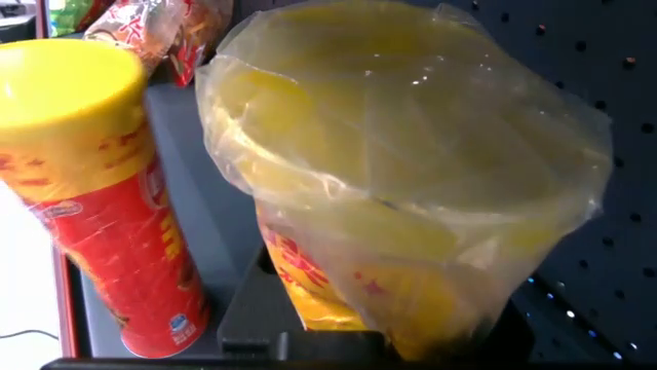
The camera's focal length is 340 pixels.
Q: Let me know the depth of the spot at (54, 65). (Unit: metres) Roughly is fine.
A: Approximately 0.14 metres.
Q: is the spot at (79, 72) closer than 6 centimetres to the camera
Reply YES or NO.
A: NO.
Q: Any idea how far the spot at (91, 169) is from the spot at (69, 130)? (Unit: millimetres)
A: Estimated: 18 millimetres.
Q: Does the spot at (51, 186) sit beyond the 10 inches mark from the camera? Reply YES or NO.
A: NO.
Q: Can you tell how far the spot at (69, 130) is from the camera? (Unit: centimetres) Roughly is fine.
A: Close to 12 centimetres.
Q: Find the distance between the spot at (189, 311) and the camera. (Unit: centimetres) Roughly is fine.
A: The spot at (189, 311) sits about 23 centimetres away.
